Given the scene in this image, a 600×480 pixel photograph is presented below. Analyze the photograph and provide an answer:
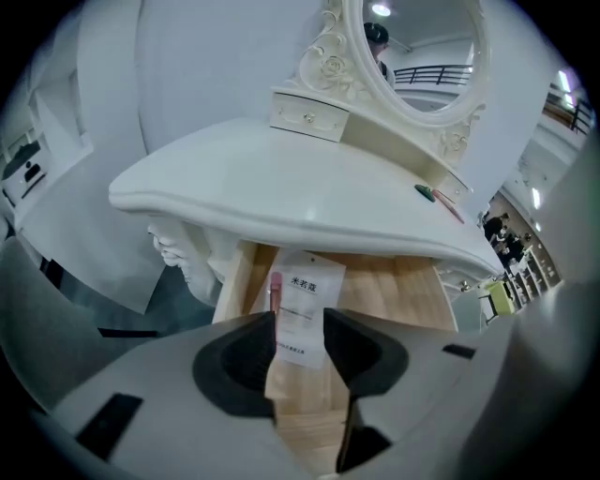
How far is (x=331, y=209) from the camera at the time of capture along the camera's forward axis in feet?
0.363

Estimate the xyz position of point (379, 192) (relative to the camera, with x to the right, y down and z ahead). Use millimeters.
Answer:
(105, -62, 161)

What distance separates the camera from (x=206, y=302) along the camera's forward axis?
0.348m

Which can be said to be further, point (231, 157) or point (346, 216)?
point (231, 157)

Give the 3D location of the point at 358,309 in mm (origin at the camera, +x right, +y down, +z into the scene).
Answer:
(97, 110, 202)

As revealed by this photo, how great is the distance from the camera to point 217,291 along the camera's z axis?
0.312 m

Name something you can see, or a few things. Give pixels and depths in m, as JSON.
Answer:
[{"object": "thin pink stick", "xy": [274, 292], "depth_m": 0.190}, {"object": "white paper tag", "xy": [308, 305], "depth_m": 0.189}]

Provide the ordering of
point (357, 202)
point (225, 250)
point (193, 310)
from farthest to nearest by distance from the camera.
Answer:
1. point (193, 310)
2. point (225, 250)
3. point (357, 202)

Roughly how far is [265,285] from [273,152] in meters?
0.183

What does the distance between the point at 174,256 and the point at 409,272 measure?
1.392 feet

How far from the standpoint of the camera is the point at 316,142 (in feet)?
0.855

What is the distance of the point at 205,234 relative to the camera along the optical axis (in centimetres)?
19.2

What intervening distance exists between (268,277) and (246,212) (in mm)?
131

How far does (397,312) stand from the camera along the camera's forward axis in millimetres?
209

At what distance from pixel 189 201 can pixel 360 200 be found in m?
0.150

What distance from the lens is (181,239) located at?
162 mm

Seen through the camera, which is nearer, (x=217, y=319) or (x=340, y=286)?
(x=217, y=319)

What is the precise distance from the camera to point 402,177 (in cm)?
26.7
